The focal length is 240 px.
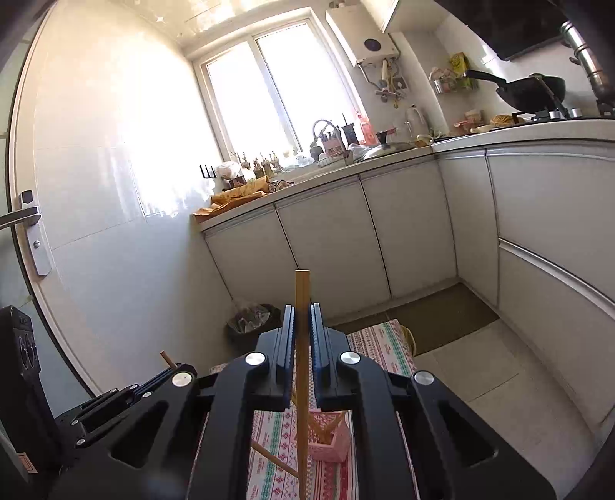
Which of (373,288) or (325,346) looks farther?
(373,288)

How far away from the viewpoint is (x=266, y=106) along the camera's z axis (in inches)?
59.20

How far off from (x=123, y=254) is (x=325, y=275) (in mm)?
864

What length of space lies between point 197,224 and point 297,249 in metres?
0.509

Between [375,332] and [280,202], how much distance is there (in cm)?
68.3

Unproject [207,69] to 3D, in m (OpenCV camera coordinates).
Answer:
(-0.801, -1.551, 1.413)

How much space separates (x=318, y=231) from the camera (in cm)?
106.4

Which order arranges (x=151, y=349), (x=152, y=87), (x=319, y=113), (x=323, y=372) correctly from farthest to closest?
(x=319, y=113), (x=152, y=87), (x=151, y=349), (x=323, y=372)

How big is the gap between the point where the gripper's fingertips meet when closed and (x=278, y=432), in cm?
45.5

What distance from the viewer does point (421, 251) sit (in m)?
1.058

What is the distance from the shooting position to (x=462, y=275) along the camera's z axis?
40.33 inches

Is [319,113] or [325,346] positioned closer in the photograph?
[325,346]

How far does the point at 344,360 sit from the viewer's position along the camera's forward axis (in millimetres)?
77

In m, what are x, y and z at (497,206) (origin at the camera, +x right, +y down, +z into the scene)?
(0.657, -0.163, 0.591)

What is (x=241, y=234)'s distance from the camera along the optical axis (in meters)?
1.091

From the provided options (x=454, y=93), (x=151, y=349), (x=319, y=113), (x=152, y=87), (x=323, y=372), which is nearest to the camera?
(x=323, y=372)

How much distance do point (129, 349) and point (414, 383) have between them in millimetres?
720

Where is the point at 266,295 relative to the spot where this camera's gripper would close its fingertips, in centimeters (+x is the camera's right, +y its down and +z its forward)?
(-18.5, 17.2, 105.1)

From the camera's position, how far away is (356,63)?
1146 millimetres

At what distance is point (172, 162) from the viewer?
97.2 cm

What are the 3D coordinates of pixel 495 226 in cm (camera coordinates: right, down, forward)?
(68.4, -10.0, 63.5)

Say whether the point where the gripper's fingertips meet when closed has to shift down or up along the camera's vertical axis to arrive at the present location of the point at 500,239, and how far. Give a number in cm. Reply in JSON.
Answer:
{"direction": "up", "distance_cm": 8.8}

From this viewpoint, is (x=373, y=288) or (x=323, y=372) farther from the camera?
(x=373, y=288)

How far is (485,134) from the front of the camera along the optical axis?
0.486 metres

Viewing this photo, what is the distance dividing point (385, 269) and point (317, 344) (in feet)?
3.555

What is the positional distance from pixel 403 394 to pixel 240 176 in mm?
1676

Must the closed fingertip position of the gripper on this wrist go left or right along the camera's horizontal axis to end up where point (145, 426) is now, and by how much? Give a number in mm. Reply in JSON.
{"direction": "left", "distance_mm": 50}
